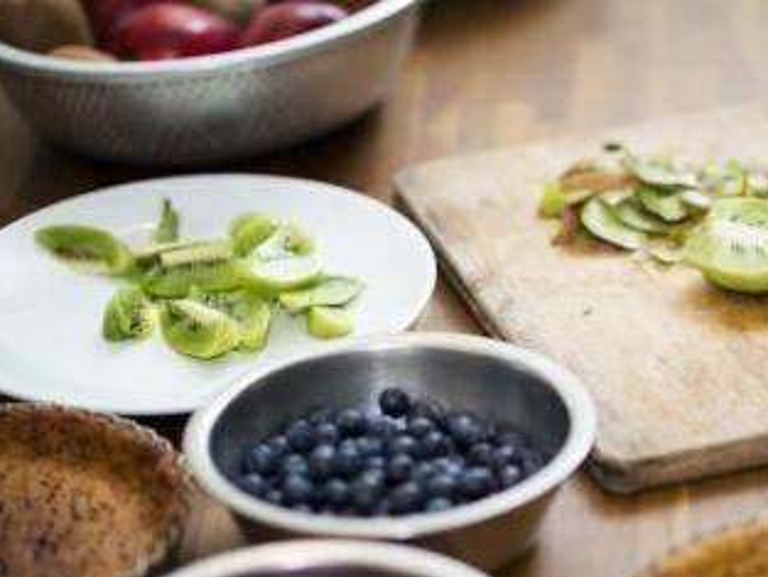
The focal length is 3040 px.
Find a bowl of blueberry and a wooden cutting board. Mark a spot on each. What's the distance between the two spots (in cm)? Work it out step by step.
Bowl of blueberry: at (396, 443), depth ≈ 121.8 cm
Wooden cutting board: at (705, 335), depth ≈ 137.3 cm
Gap in the image plane ≈ 13.7 cm
Depth gap = 137.3 − 121.8 = 15.5 cm
Distance = √(gap in the image plane² + depth gap²) = √(13.7² + 15.5²) = 20.7 cm
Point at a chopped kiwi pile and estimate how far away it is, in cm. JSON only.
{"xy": [209, 283], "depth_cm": 139.6}
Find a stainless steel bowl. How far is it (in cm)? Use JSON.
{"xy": [420, 374], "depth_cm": 127.5}
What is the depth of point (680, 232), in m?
1.46
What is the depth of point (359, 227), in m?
1.44
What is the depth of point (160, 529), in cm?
119.7
